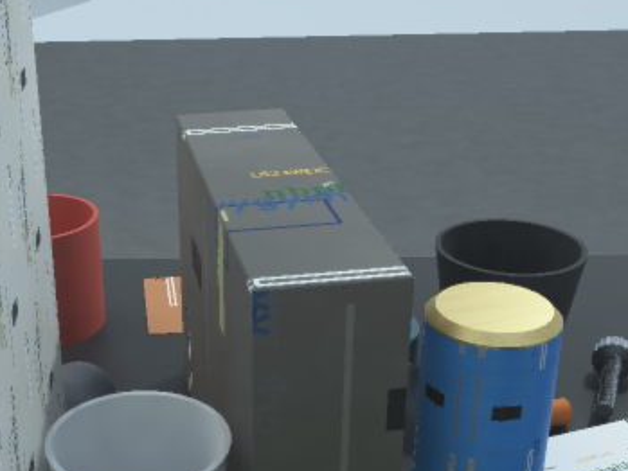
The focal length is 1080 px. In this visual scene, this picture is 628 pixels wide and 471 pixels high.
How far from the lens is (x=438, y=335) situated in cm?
42.6

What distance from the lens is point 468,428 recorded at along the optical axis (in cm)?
43.0

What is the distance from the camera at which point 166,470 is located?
485mm

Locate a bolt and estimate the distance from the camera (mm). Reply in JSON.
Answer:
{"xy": [612, 369], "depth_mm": 633}

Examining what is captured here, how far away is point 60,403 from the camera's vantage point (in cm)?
49.3

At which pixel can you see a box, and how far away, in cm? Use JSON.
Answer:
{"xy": [294, 356], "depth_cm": 39.8}

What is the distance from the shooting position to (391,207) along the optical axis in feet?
9.754

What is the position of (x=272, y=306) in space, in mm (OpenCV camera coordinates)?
(-15, 26, 388)

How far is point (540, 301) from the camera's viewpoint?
0.442 metres

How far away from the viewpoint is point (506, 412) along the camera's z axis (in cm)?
42.5

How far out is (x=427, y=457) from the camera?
0.448 meters
